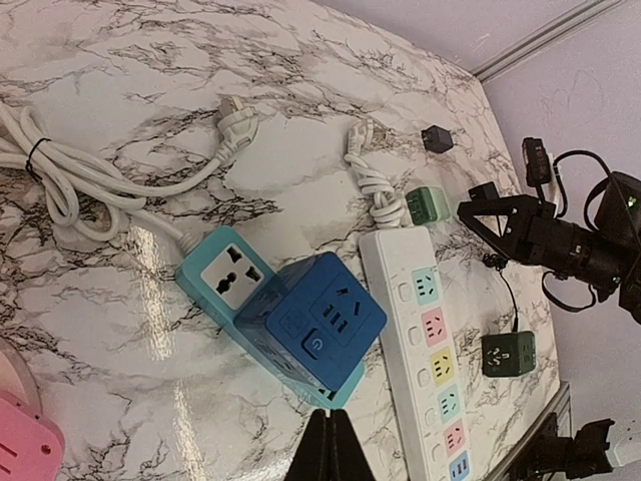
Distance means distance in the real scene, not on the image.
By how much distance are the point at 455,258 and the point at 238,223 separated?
280 mm

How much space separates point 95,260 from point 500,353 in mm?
439

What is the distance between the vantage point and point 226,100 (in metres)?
0.266

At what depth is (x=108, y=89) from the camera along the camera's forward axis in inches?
8.69

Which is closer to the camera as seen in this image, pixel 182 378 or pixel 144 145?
pixel 182 378

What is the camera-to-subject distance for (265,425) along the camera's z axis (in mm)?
232

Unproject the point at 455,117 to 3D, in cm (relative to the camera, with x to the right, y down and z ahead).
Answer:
(21.8, -22.0, 52.0)

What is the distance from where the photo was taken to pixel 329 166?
33.0cm

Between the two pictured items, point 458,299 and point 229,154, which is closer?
point 229,154

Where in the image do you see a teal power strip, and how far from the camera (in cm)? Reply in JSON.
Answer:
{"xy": [222, 273], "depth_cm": 21.5}

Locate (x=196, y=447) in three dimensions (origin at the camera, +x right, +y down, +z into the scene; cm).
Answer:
(-9.2, 14.2, 19.9)

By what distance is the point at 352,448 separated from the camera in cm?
7.0

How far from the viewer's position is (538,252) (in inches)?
11.68

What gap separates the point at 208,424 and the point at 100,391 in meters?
0.080

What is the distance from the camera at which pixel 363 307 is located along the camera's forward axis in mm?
194

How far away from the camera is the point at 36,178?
17.7 cm

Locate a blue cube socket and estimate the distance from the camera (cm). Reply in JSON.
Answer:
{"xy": [312, 326], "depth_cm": 17.5}

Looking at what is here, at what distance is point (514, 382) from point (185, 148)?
20.88 inches

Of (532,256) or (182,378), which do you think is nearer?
(182,378)
